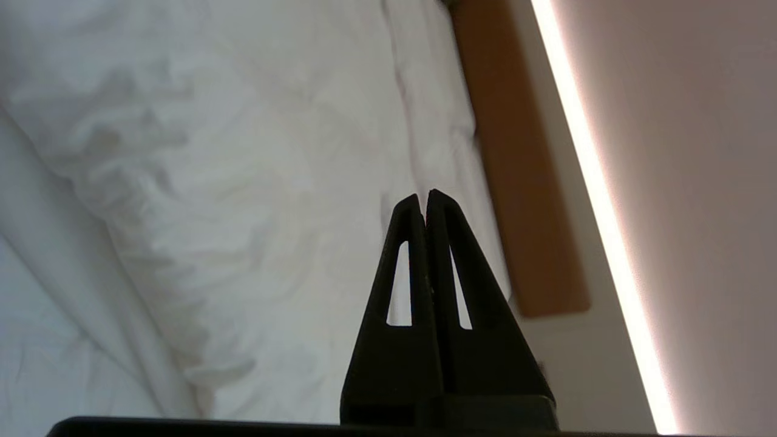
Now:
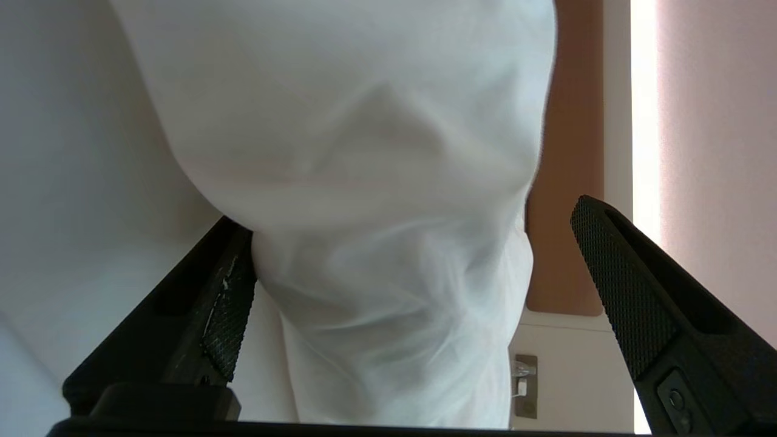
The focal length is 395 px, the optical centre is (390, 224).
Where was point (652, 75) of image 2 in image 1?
[568, 100]
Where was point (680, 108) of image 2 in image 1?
[600, 121]
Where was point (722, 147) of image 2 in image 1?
[645, 145]
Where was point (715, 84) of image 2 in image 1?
[622, 95]
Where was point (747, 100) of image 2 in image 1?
[653, 102]
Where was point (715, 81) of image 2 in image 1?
[622, 92]
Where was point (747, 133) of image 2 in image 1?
[662, 128]
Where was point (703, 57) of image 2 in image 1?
[606, 77]
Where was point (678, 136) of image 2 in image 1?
[605, 144]
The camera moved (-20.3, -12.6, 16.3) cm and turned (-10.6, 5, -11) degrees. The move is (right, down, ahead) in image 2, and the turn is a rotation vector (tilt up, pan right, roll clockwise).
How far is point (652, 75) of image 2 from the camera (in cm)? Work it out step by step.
Same point in image 1: (568, 100)
Lens distortion: small
With the camera's turn undone = (568, 100) rotated by (10.6, -5, 11) degrees = (567, 56)
Disparity in x = 567 − 652 = -85 px
Pixels from centre = 567 − 390 = 177 px
Depth = (focal length × move right − pixels from centre × move ahead) ÷ disparity = (395 × (-20.3) − 177 × 16.3) ÷ (-85) = (-8018.5 − 2885.1) ÷ (-85) = -10903.6 ÷ (-85) = 128.3 cm
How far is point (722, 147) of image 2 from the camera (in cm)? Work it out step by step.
Same point in image 1: (645, 145)
Lens distortion: small
With the camera's turn undone = (645, 145) rotated by (10.6, -5, 11) degrees = (625, 120)
Disparity in x = 625 − 722 = -97 px
Pixels from centre = 625 − 390 = 235 px
Depth = (focal length × move right − pixels from centre × move ahead) ÷ disparity = (395 × (-20.3) − 235 × 16.3) ÷ (-97) = (-8018.5 − 3830.5) ÷ (-97) = -11849 ÷ (-97) = 122.2 cm
